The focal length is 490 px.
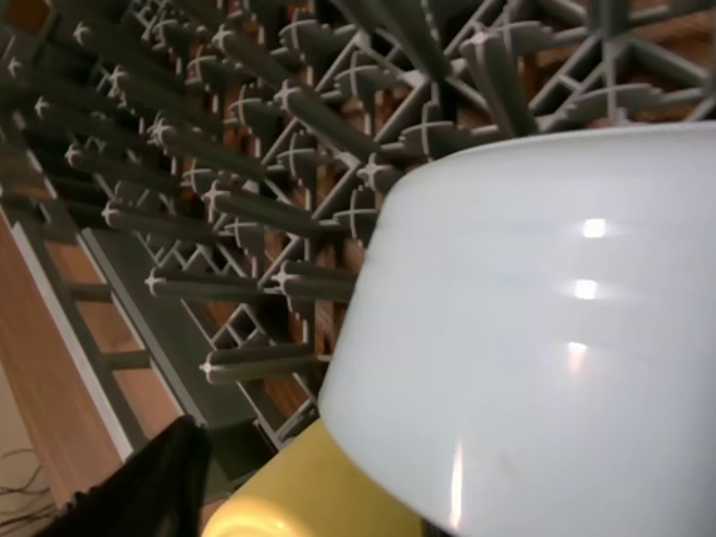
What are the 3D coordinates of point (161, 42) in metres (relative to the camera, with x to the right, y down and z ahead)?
(-0.136, -0.157, 0.323)

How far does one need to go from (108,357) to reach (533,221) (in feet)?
0.74

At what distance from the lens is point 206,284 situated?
252 millimetres

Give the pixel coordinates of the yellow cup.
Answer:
(312,500)

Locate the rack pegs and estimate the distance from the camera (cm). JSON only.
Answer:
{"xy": [133, 224], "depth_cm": 24.5}

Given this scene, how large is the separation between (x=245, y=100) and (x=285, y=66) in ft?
0.11

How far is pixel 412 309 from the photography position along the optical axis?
0.09 m

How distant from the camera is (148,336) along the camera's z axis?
0.27m

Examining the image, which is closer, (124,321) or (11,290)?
(124,321)

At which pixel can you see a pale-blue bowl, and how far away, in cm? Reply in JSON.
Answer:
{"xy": [567, 328], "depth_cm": 7.2}

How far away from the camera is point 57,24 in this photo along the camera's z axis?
339mm

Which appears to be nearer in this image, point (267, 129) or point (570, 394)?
point (570, 394)

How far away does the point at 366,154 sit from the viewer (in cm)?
25.1

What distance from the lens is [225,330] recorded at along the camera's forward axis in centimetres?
29.5

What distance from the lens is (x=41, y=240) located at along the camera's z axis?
0.868ft

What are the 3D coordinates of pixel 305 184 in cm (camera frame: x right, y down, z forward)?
(-3.0, -4.8, 27.2)

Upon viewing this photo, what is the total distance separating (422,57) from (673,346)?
0.20 meters

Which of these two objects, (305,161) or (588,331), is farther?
(305,161)

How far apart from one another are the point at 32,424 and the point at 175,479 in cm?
43.7

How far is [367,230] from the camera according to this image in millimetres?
249
